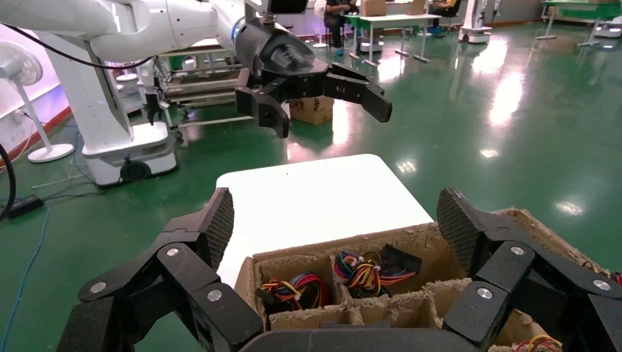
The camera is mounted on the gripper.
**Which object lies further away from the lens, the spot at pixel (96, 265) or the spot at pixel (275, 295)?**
The spot at pixel (96, 265)

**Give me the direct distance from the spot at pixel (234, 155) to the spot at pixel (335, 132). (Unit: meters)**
0.84 m

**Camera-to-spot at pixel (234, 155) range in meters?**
2.30 m

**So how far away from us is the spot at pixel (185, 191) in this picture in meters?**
1.93 m

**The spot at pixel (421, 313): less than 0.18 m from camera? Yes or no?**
No

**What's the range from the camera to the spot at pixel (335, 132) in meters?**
2.62 m

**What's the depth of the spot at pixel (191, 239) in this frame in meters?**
0.11 m

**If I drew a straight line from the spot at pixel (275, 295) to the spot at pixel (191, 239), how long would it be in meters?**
0.27 m

